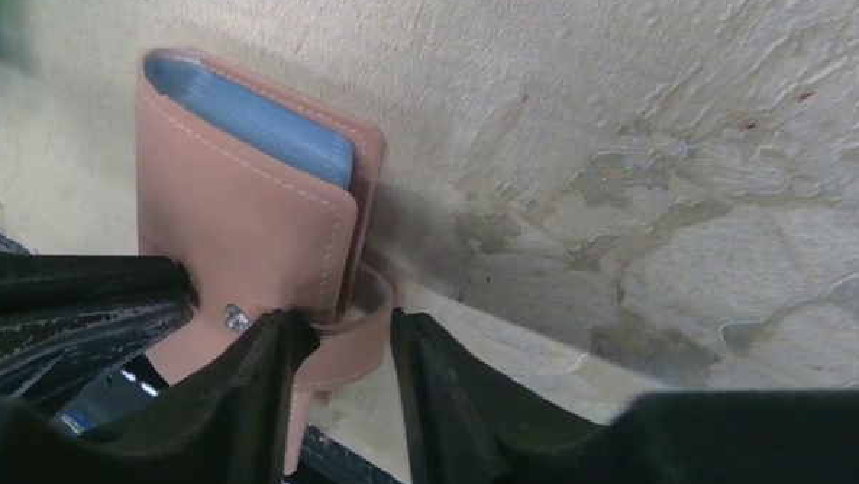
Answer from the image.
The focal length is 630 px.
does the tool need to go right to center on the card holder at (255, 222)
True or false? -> False
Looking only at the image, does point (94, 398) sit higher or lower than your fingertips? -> Lower
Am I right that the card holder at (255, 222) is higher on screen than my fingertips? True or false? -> True
